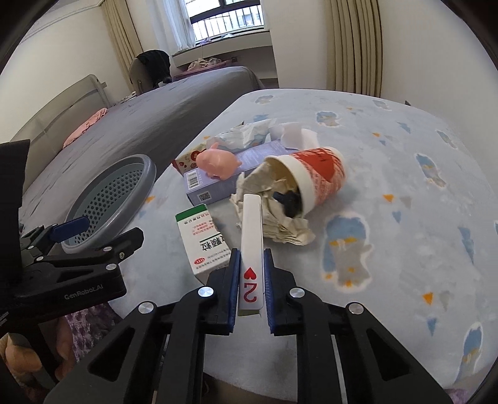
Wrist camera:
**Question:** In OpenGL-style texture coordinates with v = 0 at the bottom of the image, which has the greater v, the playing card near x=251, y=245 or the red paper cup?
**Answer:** the red paper cup

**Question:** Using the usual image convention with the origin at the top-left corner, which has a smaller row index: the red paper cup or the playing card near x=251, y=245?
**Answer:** the red paper cup

